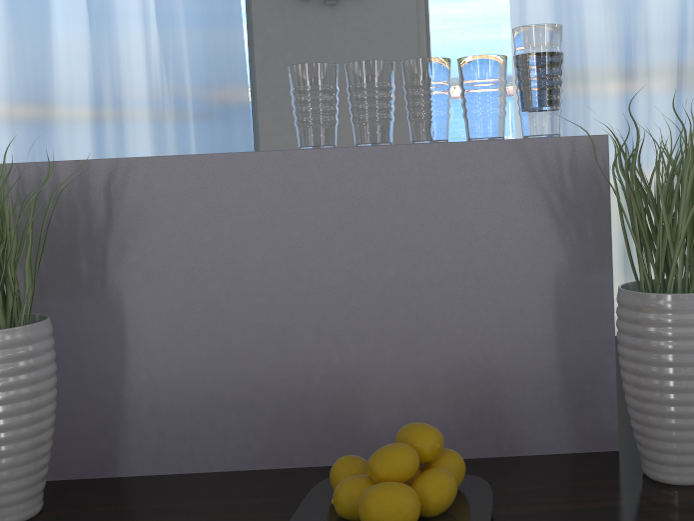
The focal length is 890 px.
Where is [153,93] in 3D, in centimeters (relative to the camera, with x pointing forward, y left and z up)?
(414, 89, 77)

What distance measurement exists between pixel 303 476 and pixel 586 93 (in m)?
3.28

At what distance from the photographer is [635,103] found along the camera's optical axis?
4.08 meters

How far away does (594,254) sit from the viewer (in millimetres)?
1218

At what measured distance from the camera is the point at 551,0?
157 inches

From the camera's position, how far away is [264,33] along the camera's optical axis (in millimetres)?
4040

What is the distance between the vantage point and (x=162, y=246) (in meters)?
1.25

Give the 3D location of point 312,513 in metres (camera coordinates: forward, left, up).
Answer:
(1.05, 0.04, -0.30)

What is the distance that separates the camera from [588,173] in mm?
1206

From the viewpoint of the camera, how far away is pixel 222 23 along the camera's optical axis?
4099 millimetres

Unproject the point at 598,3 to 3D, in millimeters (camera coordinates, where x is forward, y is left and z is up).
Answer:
(3998, -1167, 1191)

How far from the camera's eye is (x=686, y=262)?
106cm

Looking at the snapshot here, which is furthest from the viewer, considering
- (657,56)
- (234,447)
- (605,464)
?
(657,56)

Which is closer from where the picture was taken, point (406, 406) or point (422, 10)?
point (406, 406)

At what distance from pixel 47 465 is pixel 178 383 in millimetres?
196

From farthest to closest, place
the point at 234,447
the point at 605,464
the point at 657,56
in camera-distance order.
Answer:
the point at 657,56 > the point at 234,447 > the point at 605,464

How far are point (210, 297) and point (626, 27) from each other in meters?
3.34

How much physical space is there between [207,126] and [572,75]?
1.73m

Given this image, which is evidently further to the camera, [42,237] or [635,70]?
[635,70]

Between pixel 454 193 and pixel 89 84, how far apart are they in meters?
3.30

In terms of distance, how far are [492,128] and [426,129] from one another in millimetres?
93

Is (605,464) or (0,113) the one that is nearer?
(605,464)

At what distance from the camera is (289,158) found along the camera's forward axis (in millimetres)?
1226
